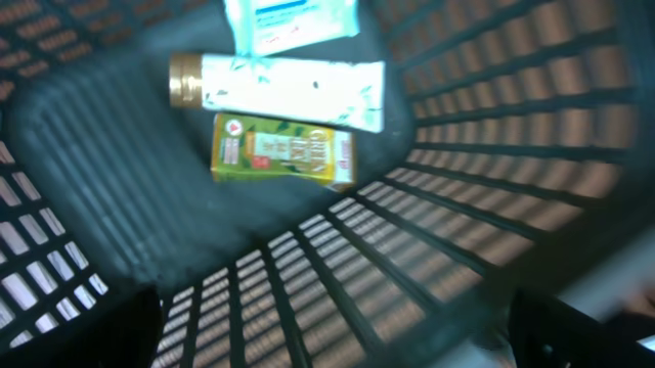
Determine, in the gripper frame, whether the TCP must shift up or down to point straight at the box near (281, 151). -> Go down.
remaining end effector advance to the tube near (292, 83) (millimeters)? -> Something like 262 mm.
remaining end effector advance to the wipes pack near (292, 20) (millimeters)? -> Something like 278 mm.
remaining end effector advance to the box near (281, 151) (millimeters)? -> Something like 225 mm.
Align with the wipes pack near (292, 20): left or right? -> I'm going with left.
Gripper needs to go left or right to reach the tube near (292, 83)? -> I'm going with left.
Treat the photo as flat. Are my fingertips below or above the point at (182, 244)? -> The fingertips appear below the point at (182, 244) in the photo.
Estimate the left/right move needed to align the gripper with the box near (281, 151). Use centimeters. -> Should be 4.5 cm to the left.
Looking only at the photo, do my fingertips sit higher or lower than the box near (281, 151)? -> In the photo, the fingertips appear lower than the box near (281, 151).
